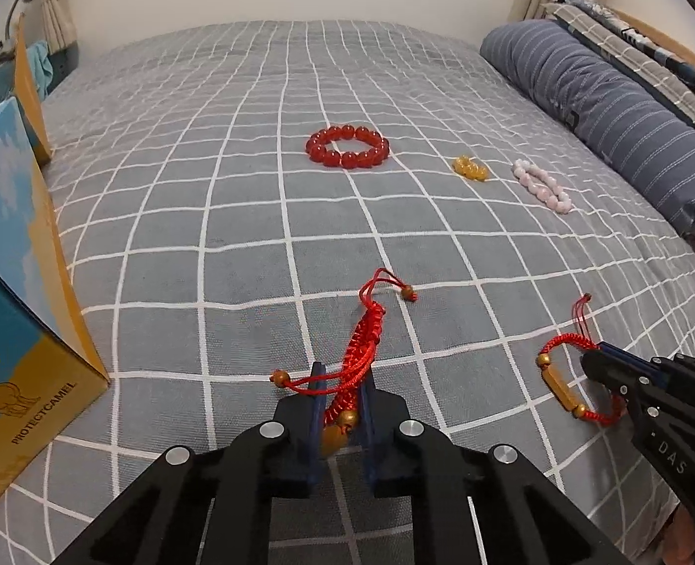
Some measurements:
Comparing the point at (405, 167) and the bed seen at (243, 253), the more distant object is the point at (405, 167).
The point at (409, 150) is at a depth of 10.3 inches.
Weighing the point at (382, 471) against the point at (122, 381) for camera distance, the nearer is the point at (382, 471).
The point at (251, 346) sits 5.1 inches from the camera.
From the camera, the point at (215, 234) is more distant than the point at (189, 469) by 4.2 inches.
